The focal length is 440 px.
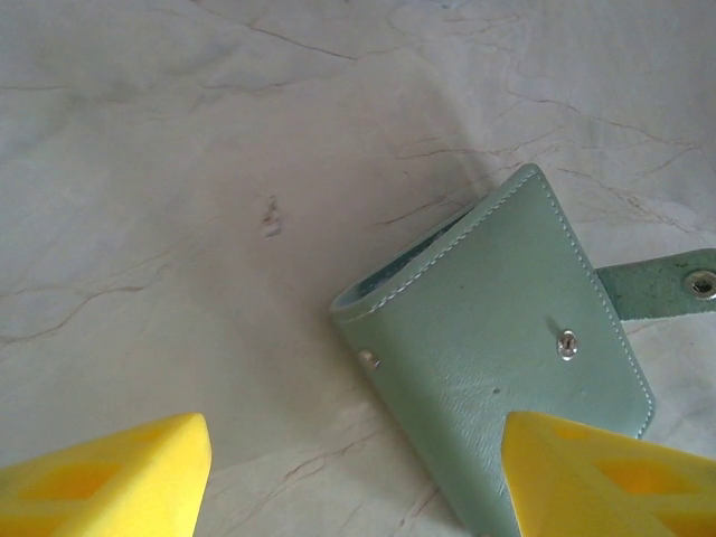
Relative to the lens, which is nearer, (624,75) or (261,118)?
(261,118)

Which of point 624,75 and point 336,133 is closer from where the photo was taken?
point 336,133

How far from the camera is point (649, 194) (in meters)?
0.18

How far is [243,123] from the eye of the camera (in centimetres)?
11.8

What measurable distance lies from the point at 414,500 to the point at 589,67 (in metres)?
0.17

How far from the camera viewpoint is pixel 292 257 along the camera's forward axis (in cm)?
12.4

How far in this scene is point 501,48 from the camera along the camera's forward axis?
14.9cm

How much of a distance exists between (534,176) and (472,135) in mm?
26

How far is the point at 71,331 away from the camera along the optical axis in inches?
4.10

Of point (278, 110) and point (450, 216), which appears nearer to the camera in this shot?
point (278, 110)

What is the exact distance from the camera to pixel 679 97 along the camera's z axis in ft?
0.60

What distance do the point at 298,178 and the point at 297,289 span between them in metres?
0.03

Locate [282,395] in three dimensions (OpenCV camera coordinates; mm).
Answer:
(-19, 35, 124)

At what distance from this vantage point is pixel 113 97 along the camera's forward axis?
0.350 ft

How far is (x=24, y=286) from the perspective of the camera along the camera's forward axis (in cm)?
10.1

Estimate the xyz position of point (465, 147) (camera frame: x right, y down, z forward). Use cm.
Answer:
(3.8, -4.1, 14.5)

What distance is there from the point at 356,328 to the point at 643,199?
0.462ft

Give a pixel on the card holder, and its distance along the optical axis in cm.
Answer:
(492, 336), 12.3 cm
